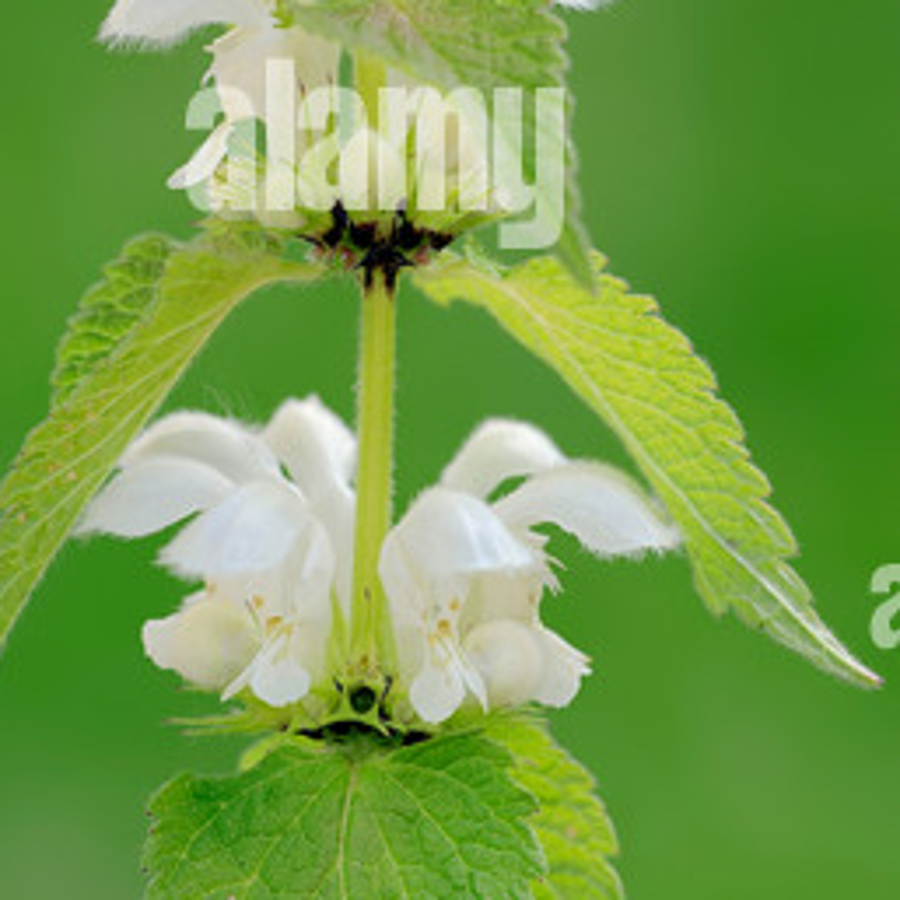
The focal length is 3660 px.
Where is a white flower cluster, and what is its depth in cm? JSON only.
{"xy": [309, 534], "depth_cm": 33.7}
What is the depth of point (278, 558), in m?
0.325
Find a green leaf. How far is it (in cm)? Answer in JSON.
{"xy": [96, 425], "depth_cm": 30.8}
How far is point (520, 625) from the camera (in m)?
0.335
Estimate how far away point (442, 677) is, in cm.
32.7
